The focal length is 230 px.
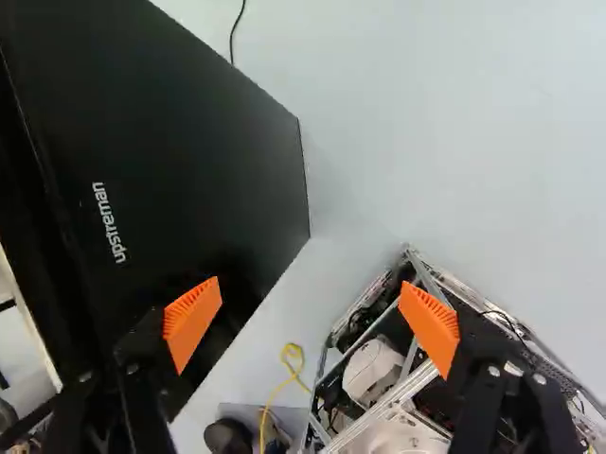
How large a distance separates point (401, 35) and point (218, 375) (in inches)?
67.24

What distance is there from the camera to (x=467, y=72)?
2.291 feet

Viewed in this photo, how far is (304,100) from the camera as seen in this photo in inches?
31.84

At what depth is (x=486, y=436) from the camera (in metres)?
0.079

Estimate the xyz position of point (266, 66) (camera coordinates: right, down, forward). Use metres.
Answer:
(-0.169, -0.618, 0.811)

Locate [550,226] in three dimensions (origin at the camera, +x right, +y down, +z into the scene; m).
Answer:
(0.810, -0.038, 0.760)

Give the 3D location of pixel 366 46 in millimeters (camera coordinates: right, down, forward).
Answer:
(174, -623, 732)

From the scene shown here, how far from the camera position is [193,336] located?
14.1 centimetres

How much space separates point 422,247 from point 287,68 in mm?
812

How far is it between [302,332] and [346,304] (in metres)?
0.263

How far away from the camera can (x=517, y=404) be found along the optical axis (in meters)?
0.100

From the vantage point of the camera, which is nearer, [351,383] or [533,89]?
[351,383]

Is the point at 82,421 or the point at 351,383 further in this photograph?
the point at 351,383

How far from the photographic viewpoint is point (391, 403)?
39.2 centimetres

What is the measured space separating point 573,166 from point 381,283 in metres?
0.724

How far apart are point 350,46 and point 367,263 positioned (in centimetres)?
76.1

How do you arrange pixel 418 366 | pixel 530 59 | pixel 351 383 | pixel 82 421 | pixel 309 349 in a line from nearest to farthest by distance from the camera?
pixel 82 421 < pixel 418 366 < pixel 351 383 < pixel 530 59 < pixel 309 349

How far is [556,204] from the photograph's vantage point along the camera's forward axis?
0.741 metres

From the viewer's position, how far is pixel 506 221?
30.77 inches

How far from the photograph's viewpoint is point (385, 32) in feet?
2.336

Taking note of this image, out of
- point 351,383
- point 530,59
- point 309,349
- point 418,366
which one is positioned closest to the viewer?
point 418,366

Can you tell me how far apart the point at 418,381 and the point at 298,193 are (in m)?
0.621

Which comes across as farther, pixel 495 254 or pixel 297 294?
pixel 297 294
